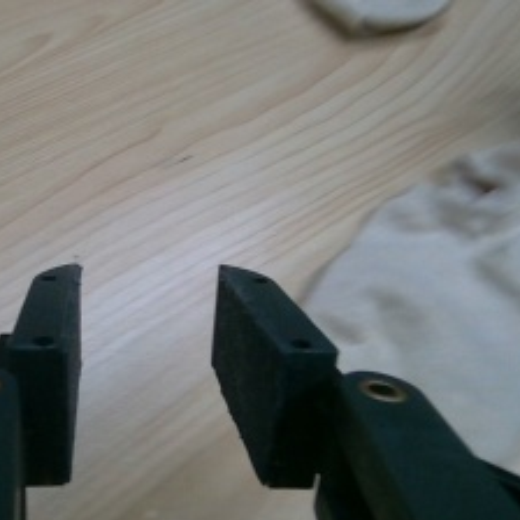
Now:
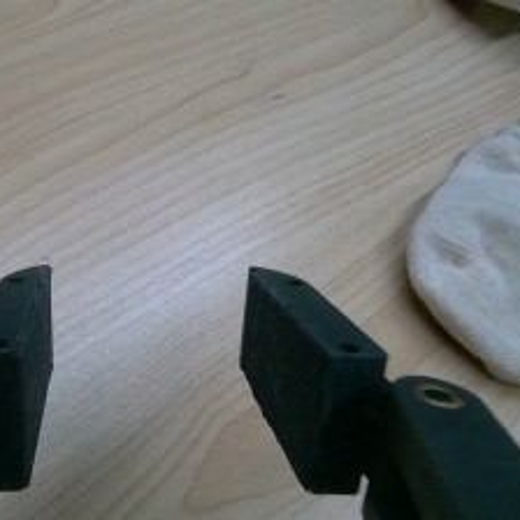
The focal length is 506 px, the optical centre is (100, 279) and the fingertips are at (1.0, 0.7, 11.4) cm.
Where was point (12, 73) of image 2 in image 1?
out of view
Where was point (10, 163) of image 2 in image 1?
out of view
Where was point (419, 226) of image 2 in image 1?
[311, 304]
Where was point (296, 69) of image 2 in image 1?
[206, 128]
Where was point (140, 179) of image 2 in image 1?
[30, 263]
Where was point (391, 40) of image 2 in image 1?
[308, 89]
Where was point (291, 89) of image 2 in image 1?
[199, 150]
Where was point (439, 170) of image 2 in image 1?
[346, 233]
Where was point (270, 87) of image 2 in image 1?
[177, 149]
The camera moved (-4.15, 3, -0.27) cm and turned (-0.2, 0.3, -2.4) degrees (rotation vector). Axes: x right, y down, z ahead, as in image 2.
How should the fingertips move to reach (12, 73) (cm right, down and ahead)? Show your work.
Match in image 1: out of view, so can't triangulate
Depth ≈ 22.2 cm
Right of the camera = (x − centre x) × depth / focal length = (12 − 100) × 22.2 / 506 = -3.9 cm
Down from the camera = (y − centre y) × depth / focal length = (73 − 279) × 22.2 / 506 = -9.0 cm
From the fingertips = (right, down, depth) − fingertips = (-3.9, -9.0, 22.2) − (1.0, 0.7, 11.4) = (-4.9, -9.7, 10.8) cm
Between the fingers? no
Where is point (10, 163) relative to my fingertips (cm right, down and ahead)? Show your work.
Match in image 1: out of view, so can't triangulate
Depth ≈ 19.2 cm
Right of the camera = (x − centre x) × depth / focal length = (10 − 100) × 19.2 / 506 = -3.4 cm
Down from the camera = (y − centre y) × depth / focal length = (163 − 279) × 19.2 / 506 = -4.4 cm
From the fingertips = (right, down, depth) − fingertips = (-3.4, -4.4, 19.2) − (1.0, 0.7, 11.4) = (-4.4, -5.1, 7.8) cm
Between the fingers? no
